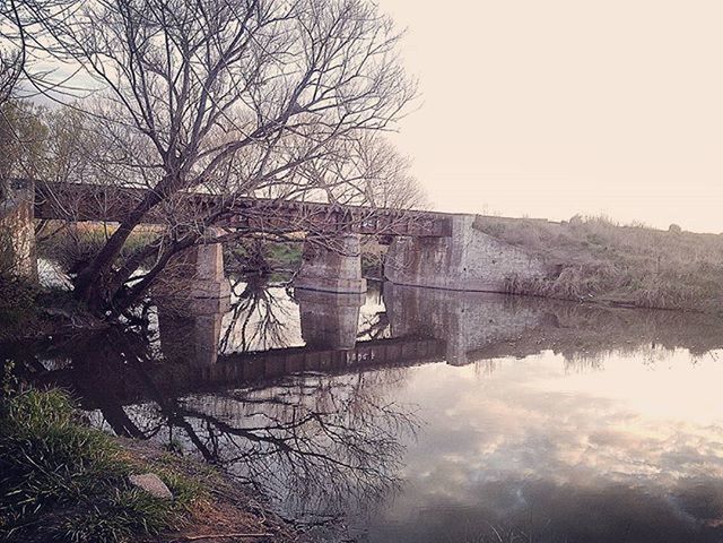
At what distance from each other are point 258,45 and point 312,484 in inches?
364

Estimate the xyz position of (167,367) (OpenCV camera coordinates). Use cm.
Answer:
(-466, 230, 1400)

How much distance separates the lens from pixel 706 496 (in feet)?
25.5

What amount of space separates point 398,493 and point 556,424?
15.7 ft

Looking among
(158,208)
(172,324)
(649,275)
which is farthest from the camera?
(649,275)

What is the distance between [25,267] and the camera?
16.1m

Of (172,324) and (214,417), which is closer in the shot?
(214,417)

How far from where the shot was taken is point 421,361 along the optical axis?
1688 cm

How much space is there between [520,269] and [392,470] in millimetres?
31113

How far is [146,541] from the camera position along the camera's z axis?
186 inches

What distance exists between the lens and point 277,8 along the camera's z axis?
1297 centimetres

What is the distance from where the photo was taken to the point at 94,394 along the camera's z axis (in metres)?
11.1

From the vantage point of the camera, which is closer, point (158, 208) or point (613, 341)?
point (158, 208)

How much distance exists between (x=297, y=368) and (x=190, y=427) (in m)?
5.67

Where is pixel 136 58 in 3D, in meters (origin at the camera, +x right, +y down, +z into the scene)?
(-4.78, -4.51, 12.33)

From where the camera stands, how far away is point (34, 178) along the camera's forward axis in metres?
18.1

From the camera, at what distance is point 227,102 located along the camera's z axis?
1366 cm

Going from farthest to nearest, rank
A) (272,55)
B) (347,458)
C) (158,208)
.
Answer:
1. (158,208)
2. (272,55)
3. (347,458)

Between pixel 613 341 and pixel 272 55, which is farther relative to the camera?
pixel 613 341

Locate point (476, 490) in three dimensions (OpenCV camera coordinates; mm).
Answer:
(1481, 2824, 7512)

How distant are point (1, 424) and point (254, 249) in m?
32.9

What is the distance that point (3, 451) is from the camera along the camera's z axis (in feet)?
18.3

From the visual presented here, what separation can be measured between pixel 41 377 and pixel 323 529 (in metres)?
8.41
